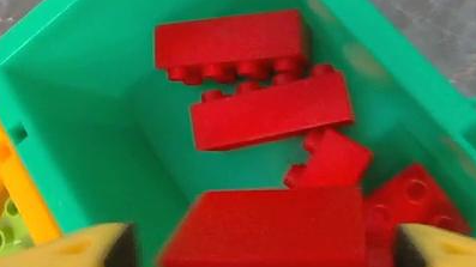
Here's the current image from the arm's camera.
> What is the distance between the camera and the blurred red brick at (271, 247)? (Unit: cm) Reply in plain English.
The distance from the camera to the blurred red brick at (271, 247) is 8.7 centimeters.
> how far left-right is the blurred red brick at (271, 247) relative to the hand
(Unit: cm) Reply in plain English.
Taken left-right from the claw, the blurred red brick at (271, 247) is located 0.1 centimeters to the right.
